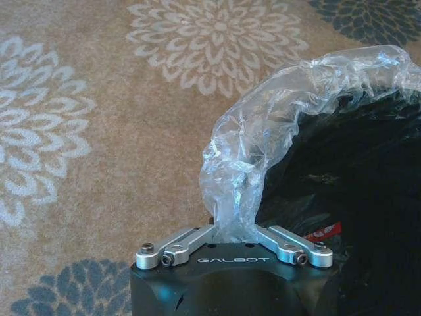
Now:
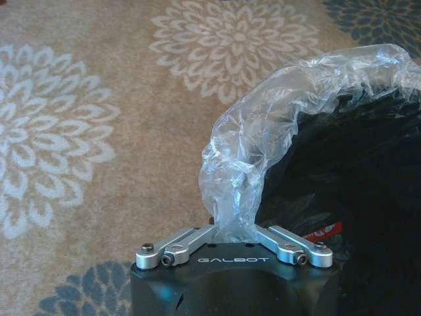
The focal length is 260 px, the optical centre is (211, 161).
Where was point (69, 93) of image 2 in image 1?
[40, 85]
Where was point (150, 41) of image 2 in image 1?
[127, 30]
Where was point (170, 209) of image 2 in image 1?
[148, 204]
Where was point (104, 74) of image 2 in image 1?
[79, 65]
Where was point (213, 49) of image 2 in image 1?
[193, 38]
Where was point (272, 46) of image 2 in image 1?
[253, 36]
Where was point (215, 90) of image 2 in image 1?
[195, 81]
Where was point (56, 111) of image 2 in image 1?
[26, 104]
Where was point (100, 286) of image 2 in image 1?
[76, 286]
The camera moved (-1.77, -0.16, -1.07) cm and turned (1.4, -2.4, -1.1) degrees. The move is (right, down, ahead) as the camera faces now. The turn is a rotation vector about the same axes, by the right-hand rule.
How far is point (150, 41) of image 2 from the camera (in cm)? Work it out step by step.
Match in image 1: (127, 30)
Lens distortion: small
With the camera's turn undone = (127, 30) rotated by (-1.4, 2.4, 1.1) degrees = (142, 38)
Shift in x = 142 - 150 = -8 px, too small to triangulate
Depth by eye ≈ 63.7 cm
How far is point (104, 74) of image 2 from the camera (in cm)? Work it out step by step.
Match in image 1: (79, 65)
Lens distortion: small
With the camera's turn undone = (79, 65) rotated by (-1.4, 2.4, 1.1) degrees = (95, 72)
Shift in x = 95 - 104 = -9 px, too small to triangulate
Depth by eye ≈ 57.8 cm
